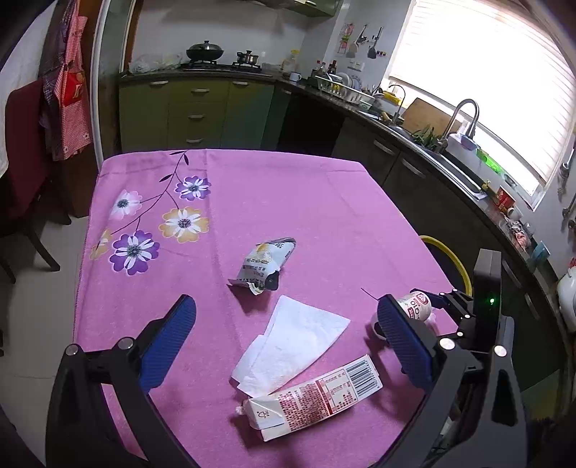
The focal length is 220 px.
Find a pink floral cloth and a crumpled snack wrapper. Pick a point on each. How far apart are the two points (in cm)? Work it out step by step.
Pink floral cloth: pixel (273, 201), depth ≈ 36.8 cm
Crumpled snack wrapper: pixel (264, 266), depth ≈ 22.2 cm
Offset in the image plane ≈ 8.8 cm
Depth offset = 36.8 − 22.2 = 14.6 cm
Straight-line distance = √(offset in the image plane² + depth offset²) = √(8.8² + 14.6²) = 17.0 cm
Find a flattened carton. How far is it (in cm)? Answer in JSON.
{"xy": [313, 396], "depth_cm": 13.2}
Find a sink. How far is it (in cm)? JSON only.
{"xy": [451, 167], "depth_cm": 93.3}
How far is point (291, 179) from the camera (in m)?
0.427
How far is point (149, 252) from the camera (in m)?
0.237
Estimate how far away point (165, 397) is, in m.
0.136
